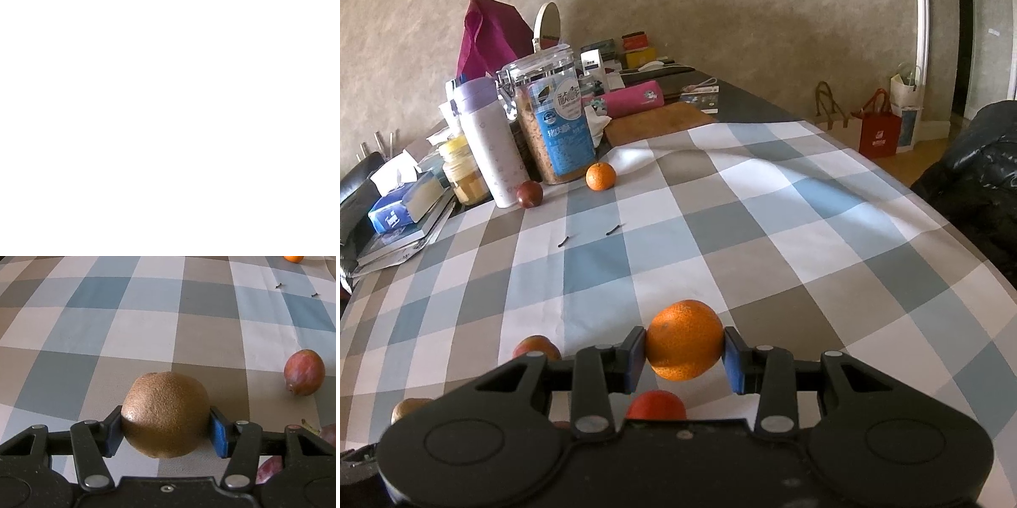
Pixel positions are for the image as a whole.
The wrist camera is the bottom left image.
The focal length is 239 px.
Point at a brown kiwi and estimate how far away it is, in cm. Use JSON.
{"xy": [166, 414], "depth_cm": 11.9}
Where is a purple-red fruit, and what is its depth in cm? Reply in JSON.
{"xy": [304, 372], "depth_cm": 16.1}
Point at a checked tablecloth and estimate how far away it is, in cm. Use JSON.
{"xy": [102, 306], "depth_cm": 24.8}
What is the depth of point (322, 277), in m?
0.312
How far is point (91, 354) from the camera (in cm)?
20.5
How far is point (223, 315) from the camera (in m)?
0.240
